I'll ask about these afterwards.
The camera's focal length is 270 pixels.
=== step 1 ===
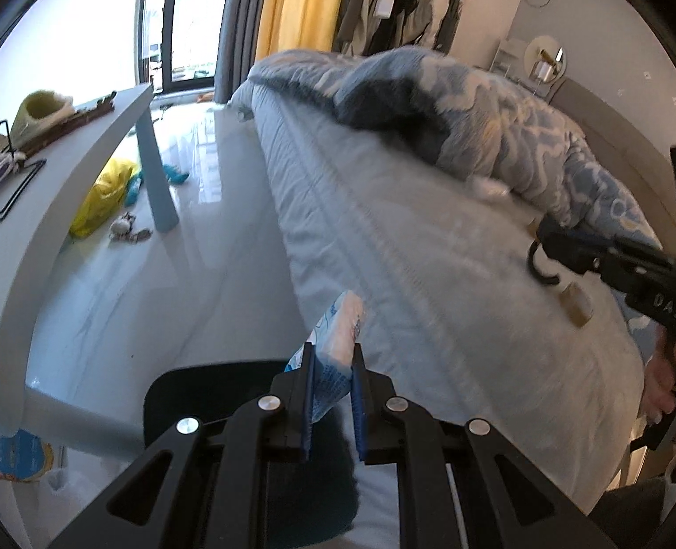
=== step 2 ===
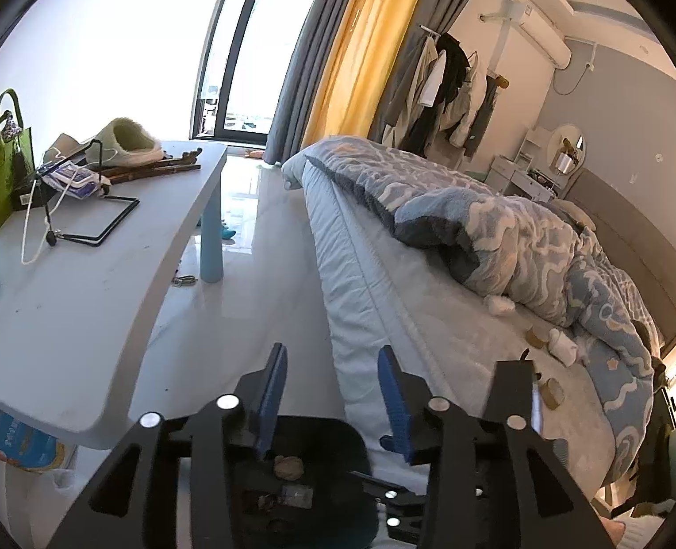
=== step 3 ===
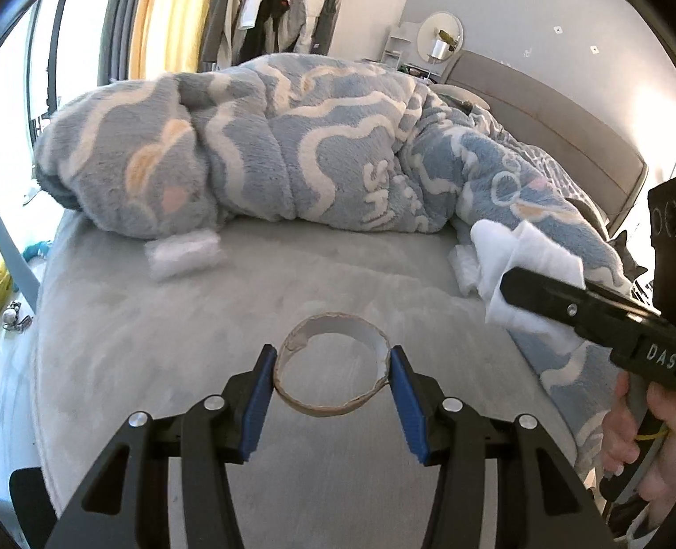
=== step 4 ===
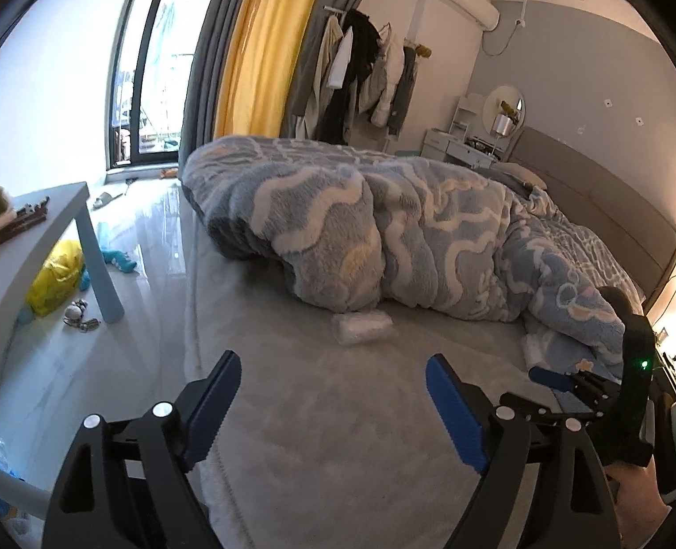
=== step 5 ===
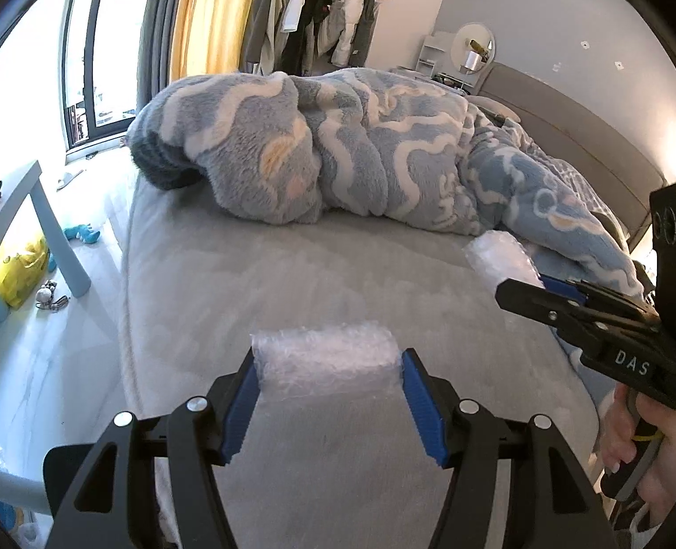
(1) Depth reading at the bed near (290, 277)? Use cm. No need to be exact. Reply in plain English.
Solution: Roughly 23 centimeters.
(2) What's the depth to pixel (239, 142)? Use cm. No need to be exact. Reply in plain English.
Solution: I'd say 19 centimeters.
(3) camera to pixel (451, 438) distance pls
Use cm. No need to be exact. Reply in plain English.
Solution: Depth: 6 centimeters.
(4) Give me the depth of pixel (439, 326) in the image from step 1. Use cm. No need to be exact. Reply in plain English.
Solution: Pixel (439, 326) in the image from step 1 sits about 18 centimeters away.
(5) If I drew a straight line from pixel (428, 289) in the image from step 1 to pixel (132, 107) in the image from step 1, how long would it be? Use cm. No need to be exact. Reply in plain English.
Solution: roughly 57 centimeters
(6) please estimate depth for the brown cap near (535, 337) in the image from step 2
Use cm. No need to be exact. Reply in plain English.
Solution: That's 38 centimeters.
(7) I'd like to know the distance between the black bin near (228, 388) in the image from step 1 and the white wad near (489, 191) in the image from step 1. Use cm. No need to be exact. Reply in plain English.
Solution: Close to 38 centimeters.
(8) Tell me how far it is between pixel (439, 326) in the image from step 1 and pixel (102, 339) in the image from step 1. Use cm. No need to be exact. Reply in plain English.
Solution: 73 centimeters
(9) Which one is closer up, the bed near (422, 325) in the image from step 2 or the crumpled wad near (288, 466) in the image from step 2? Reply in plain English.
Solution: The bed, it seems.
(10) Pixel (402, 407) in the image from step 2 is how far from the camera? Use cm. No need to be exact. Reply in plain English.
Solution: I'd estimate 8 centimeters.
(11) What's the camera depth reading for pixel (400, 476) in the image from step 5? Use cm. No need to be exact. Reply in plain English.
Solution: The camera is 13 centimeters from pixel (400, 476) in the image from step 5.
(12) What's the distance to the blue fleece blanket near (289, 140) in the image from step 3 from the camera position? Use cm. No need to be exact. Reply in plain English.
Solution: That's 23 centimeters.
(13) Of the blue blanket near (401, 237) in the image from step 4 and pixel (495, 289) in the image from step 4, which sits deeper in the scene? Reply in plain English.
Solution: Pixel (495, 289) in the image from step 4 lies farther out.
